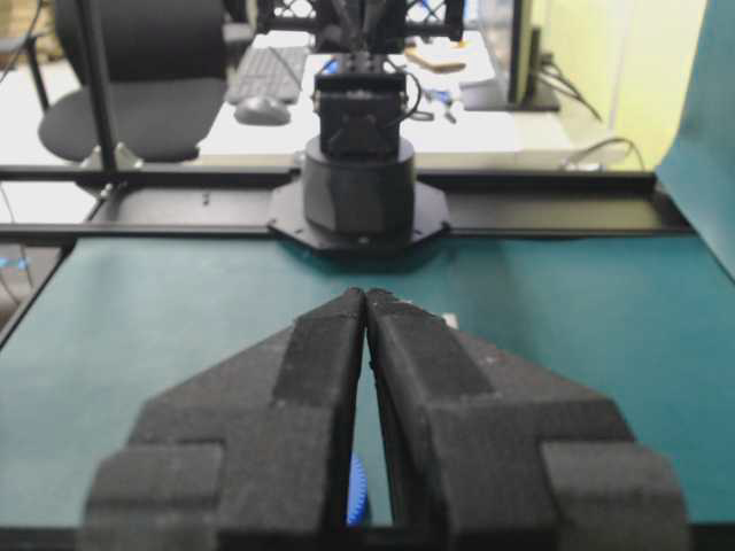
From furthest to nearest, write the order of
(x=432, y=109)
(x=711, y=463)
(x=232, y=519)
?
(x=432, y=109) → (x=711, y=463) → (x=232, y=519)

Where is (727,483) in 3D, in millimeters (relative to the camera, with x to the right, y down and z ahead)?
(225, 122, 460)

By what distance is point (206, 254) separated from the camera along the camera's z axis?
0.726 metres

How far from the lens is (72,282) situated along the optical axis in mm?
684

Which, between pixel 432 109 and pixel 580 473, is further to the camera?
pixel 432 109

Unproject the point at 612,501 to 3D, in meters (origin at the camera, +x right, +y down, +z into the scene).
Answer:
(0.026, 0.022, 0.078)

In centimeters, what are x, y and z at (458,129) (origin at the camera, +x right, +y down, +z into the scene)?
(13.9, -22.9, 108.7)

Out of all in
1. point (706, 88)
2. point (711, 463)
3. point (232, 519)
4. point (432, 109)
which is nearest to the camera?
point (232, 519)

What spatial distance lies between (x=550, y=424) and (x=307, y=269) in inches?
24.29

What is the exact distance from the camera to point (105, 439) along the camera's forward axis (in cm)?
50.6

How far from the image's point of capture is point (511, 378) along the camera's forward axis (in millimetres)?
102

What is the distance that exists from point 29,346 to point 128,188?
311 millimetres

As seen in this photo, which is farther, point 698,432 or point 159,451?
point 698,432

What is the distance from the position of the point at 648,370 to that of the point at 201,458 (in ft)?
1.745

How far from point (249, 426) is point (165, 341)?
536 mm

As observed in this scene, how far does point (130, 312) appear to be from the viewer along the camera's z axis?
0.638 m

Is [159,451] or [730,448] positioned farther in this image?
[730,448]

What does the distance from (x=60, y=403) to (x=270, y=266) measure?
9.22 inches

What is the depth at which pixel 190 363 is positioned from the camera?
57.6 centimetres

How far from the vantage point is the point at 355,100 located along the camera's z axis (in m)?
0.641

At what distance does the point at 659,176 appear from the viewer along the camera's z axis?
0.871 metres

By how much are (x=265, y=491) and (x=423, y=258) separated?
64.0 cm

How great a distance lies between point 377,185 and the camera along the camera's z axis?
0.676 metres
